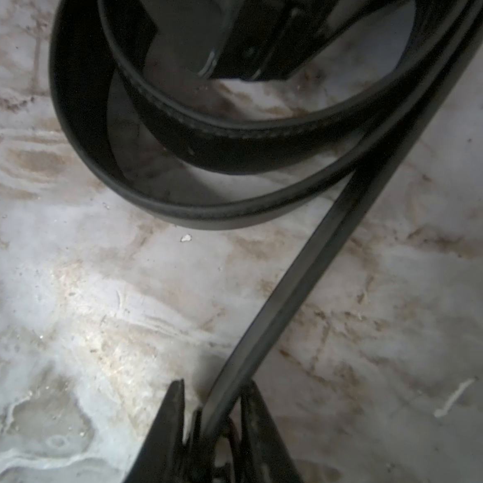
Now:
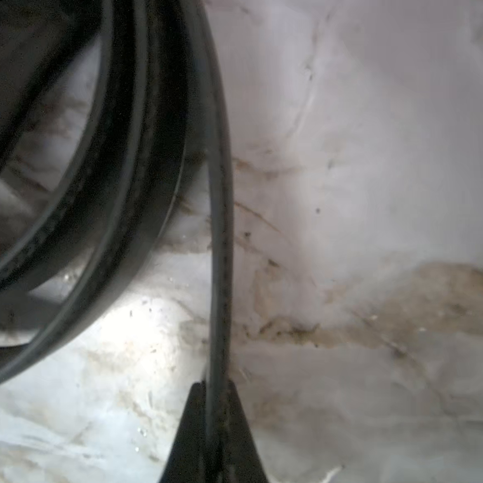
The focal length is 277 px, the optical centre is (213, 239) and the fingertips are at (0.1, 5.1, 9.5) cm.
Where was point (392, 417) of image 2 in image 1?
out of view
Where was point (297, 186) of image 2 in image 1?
[453, 119]
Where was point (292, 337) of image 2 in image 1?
[437, 245]
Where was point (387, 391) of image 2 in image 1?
out of view
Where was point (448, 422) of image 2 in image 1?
out of view
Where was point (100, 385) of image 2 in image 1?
[243, 271]
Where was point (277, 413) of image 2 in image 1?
[416, 317]
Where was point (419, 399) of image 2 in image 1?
out of view
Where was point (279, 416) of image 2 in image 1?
[417, 320]
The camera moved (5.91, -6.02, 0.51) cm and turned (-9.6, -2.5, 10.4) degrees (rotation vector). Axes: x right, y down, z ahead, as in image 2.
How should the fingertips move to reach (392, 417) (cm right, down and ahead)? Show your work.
Same point in image 1: out of view, so can't triangulate
Depth by eye ≈ 9.0 cm
Right of the camera ≈ 5.8 cm
Down from the camera ≈ 5.4 cm
From the fingertips = (right, down, depth) - fingertips = (5.8, 5.4, 9.0) - (0.1, 5.1, 9.5) = (5.7, 0.3, -0.5) cm
Between the fingers? no
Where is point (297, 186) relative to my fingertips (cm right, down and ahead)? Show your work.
Same point in image 1: (453, 119)
Lens distortion: small
Without the rotation = (453, 119) rotated by (9.6, 2.5, -10.4) degrees = (469, 1)
Disparity in y = 1 - 186 = -185 px
Pixels from centre = 1 - 239 = -238 px
Depth = (focal length · move down - pixels from centre · move ahead) / disparity = (277 · (-6.02) - (-238) · 0.51) / (-185) = (-1667.54 - (-121.38)) / (-185) = -1546.16 / (-185) = 8.4 cm
Right of the camera = (x - centre x) · depth / focal length = (297 - 213) · 8.4 / 277 = 2.5 cm
Down from the camera = (y - centre y) · depth / focal length = (186 - 239) · 8.4 / 277 = -1.6 cm
From the fingertips = (right, down, depth) - fingertips = (2.5, -1.6, 8.4) - (0.1, 5.1, 9.5) = (2.4, -6.7, -1.1) cm
Between the fingers? no
